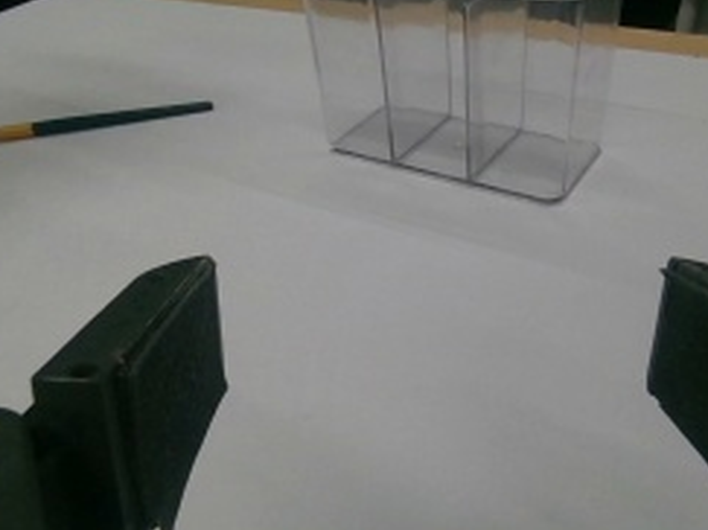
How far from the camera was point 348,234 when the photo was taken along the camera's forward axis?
273 mm

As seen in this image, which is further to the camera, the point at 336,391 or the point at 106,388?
the point at 336,391

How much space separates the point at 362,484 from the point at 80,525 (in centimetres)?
11.7

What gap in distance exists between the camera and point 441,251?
25.5cm

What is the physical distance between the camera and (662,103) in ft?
1.080

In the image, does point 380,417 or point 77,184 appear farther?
point 77,184

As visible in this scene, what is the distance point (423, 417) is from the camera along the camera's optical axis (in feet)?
0.633

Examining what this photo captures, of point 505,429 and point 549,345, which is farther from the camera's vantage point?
point 549,345

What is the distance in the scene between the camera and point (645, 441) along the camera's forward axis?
0.576ft

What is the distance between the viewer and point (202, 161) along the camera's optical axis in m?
0.341

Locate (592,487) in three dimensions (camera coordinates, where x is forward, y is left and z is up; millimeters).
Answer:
(167, -65, -61)

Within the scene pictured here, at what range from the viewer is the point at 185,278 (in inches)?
3.49

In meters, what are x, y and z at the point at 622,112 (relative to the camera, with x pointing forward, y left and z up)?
(0.327, -0.141, 0.080)

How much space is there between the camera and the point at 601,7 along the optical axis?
23.4 cm

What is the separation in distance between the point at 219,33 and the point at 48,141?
178 millimetres

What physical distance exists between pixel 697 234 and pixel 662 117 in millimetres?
101

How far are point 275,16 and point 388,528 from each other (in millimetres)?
456
